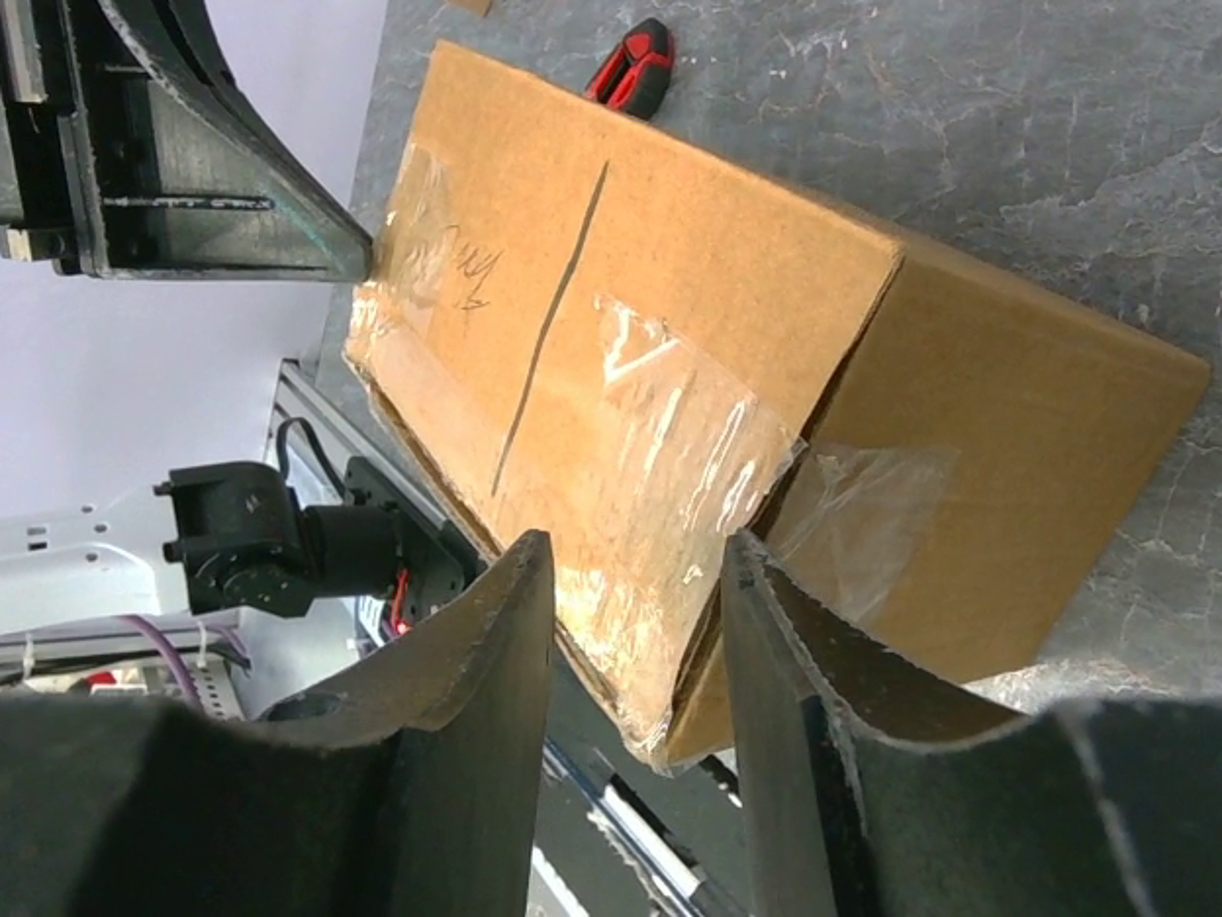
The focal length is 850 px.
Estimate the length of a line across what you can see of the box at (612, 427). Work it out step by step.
Physical span ~ 24.5 cm
Opposite edges: (353, 321), (1060, 612)
Apparent span = sqrt((1060 - 353)**2 + (612 - 321)**2) = 765 px
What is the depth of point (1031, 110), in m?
0.281
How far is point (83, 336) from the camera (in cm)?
70.3
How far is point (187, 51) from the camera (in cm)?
26.3
